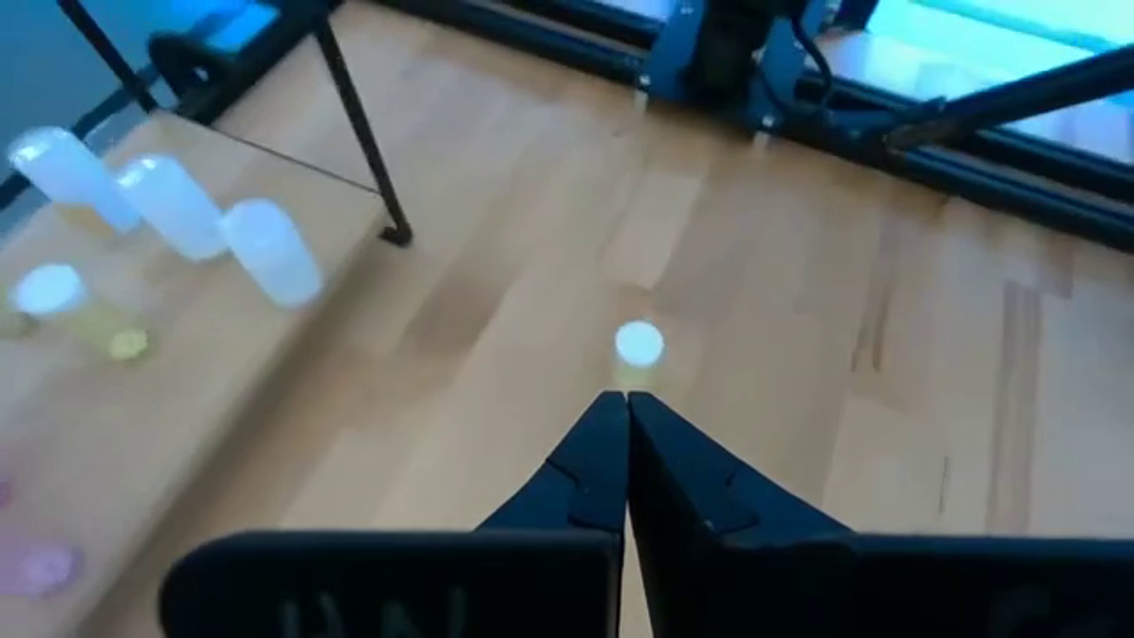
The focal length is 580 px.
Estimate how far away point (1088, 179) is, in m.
0.449
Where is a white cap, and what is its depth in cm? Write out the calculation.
Pixel: (640, 344)
Edges: (615, 344), (663, 344)
Apparent size = 663 - 615 = 48 px
Physical size ≈ 2.7 cm
Distance = focal length × physical size / apparent size = 580 × 2.7 / 48 = 32.6 cm
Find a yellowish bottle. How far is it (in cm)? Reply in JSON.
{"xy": [54, 298], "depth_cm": 26.5}
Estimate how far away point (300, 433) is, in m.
0.347
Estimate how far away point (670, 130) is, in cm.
48.2
